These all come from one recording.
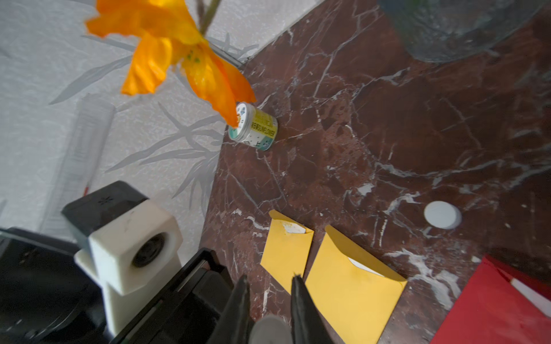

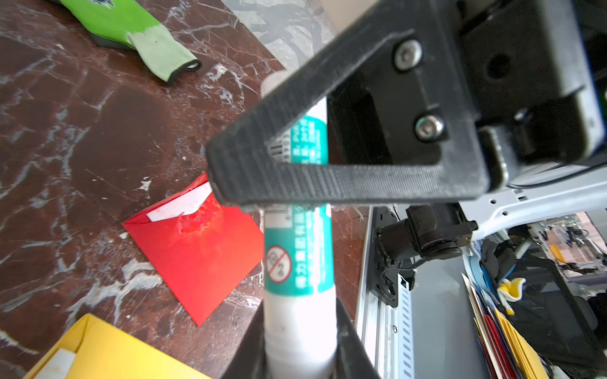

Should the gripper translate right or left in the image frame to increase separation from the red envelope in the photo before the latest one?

left

